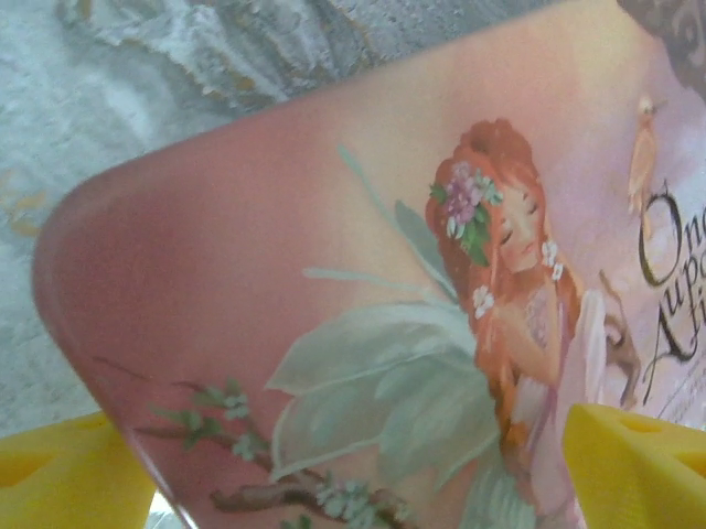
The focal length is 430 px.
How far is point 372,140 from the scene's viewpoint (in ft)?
0.226

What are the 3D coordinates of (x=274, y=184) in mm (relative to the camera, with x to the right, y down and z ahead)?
(-12, -11, 61)

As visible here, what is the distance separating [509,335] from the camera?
86mm

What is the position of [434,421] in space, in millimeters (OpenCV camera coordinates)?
(13, 28, 76)

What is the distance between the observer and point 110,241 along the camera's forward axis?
0.051 meters

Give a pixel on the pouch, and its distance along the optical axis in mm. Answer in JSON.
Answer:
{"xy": [386, 309], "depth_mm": 70}

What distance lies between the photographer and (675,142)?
121 millimetres

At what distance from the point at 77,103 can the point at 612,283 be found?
0.149m

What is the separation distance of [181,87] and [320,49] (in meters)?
0.052

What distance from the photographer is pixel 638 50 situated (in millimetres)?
109

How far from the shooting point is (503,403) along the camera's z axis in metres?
0.086

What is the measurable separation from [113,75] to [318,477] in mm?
121

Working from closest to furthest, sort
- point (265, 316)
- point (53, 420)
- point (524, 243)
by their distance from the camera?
point (265, 316)
point (524, 243)
point (53, 420)

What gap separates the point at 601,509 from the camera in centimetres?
8.1

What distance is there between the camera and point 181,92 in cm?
13.2

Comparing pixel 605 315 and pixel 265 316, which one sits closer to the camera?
pixel 265 316

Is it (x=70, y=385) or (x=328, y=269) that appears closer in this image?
(x=328, y=269)
